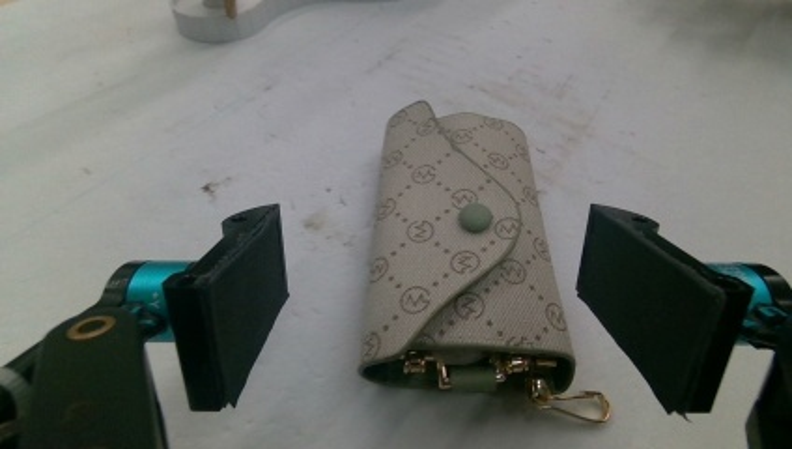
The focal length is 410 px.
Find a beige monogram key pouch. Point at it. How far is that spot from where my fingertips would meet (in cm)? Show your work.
Where the fingertips would meet: pixel (430, 251), depth ≈ 11.4 cm
Beige monogram key pouch: pixel (466, 332), depth ≈ 11.2 cm
Ahead = object depth - fingertip depth = 11.2 - 11.4 = -0.2 cm
Right of the fingertips ≈ 1.0 cm
Down from the fingertips ≈ 2.2 cm
Distance = √(ahead² + right² + down²) = √((-0.2)² + 1.0² + 2.2²) = 2.4 cm
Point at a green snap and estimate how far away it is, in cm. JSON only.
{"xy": [473, 214], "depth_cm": 12.8}
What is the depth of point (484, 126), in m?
0.17
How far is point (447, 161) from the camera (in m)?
0.14
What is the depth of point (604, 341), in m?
0.14
